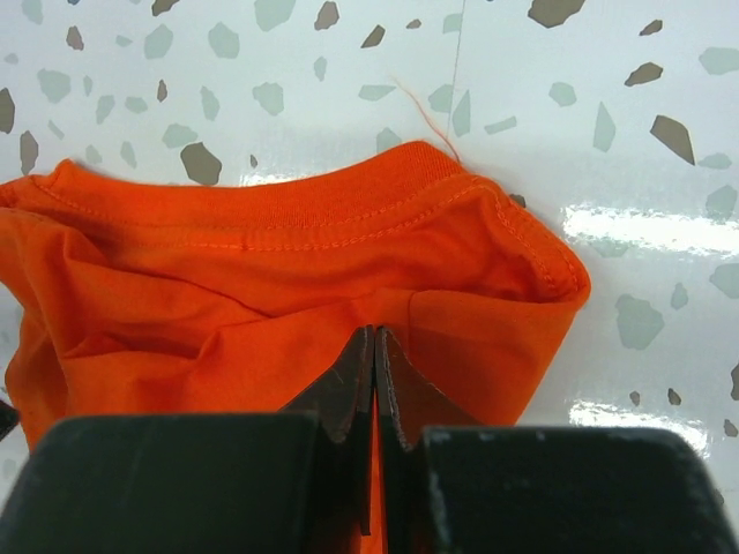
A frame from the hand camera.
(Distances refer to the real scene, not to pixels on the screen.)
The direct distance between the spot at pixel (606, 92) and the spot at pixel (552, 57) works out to 2.1 centimetres.
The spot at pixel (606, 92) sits 14.6 centimetres from the camera.
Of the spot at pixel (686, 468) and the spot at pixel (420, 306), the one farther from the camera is the spot at pixel (420, 306).
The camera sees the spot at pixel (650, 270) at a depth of 15.0 centimetres.
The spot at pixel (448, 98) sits 16.0 centimetres from the camera.
